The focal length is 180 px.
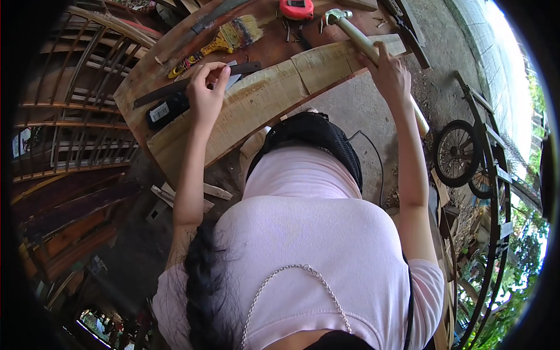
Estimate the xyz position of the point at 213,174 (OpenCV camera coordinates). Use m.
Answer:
(-0.515, -0.021, 1.253)

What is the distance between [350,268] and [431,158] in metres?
1.88

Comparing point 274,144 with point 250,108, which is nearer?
point 250,108

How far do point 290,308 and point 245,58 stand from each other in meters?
0.39

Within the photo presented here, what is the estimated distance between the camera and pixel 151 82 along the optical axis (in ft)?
0.87

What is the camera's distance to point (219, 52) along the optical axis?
271 millimetres

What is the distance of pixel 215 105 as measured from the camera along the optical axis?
0.843ft

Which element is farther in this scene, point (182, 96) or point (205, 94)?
point (182, 96)

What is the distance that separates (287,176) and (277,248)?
0.16 meters

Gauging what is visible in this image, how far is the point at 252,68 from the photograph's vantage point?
291 mm

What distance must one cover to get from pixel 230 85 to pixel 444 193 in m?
2.25

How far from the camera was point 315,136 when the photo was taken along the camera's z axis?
37.1 cm

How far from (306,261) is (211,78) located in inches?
13.02

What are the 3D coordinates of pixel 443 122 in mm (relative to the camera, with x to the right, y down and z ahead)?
(1625, -558, 1178)

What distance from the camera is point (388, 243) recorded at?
15.9 cm

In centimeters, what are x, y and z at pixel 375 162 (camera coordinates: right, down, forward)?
(80.6, -13.1, 140.0)

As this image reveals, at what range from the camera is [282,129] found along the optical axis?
36.1cm

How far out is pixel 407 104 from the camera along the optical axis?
236mm

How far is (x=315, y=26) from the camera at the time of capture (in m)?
0.26

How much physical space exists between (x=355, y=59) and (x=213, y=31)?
0.29 m

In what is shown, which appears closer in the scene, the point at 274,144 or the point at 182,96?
the point at 182,96
